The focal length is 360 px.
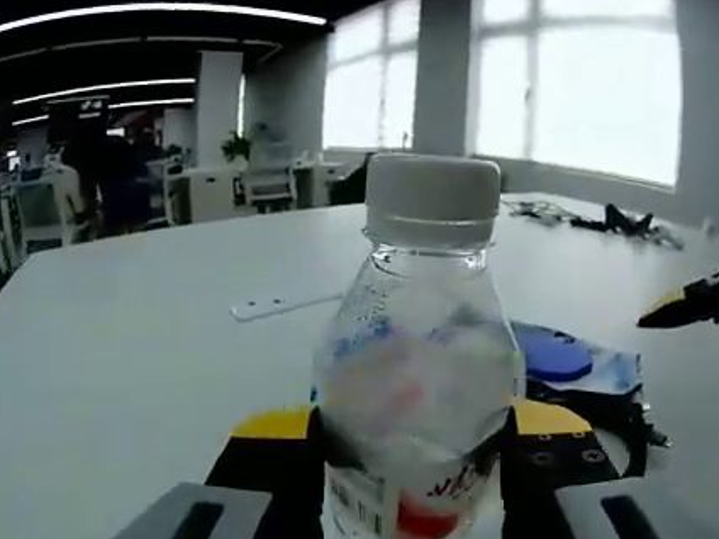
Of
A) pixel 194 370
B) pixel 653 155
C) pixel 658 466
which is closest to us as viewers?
pixel 658 466

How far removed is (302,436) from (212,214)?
10.297 ft

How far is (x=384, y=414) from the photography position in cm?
7.9

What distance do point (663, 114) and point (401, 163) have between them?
2481mm

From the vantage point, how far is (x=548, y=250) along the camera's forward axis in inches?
28.31

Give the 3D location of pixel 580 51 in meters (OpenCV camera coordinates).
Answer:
(1.501, -1.523, 1.808)

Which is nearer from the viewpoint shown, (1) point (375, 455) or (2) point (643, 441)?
(1) point (375, 455)

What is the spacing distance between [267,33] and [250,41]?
292mm

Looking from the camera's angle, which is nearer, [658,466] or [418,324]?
[418,324]

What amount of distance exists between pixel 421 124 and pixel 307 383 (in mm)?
3284

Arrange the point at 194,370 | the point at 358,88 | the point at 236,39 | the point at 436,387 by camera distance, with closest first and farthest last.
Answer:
the point at 436,387
the point at 194,370
the point at 358,88
the point at 236,39

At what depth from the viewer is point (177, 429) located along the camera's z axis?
23.6 cm

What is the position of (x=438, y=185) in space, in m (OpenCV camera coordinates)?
(0.017, -0.018, 0.074)

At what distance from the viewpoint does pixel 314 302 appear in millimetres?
466

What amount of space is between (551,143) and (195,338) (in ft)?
8.581

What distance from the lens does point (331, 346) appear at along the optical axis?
9.0 centimetres

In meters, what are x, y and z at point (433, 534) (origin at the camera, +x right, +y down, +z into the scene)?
(0.021, 0.088, 0.093)

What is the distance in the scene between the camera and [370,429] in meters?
0.081

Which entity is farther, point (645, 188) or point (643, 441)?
point (645, 188)

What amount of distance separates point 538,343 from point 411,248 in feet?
1.054

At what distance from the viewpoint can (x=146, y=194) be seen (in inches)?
86.48

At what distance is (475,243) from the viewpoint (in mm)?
78

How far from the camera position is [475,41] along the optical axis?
8.196 feet
